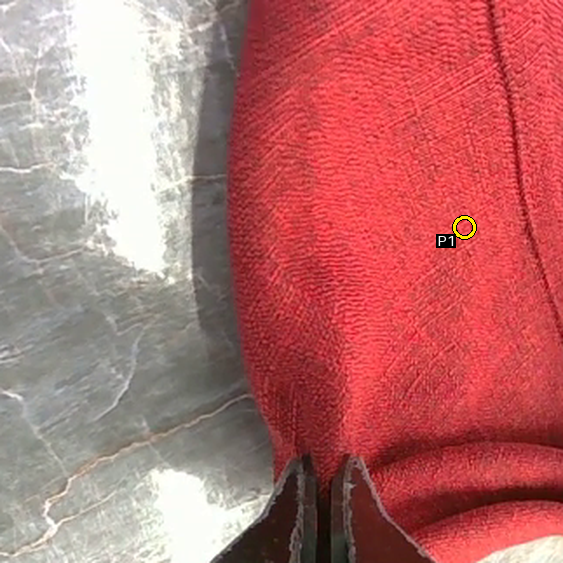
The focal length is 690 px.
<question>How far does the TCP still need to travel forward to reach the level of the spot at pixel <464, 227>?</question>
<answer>5.2 centimetres</answer>
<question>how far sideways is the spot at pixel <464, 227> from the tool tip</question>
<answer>Right 3.3 centimetres</answer>
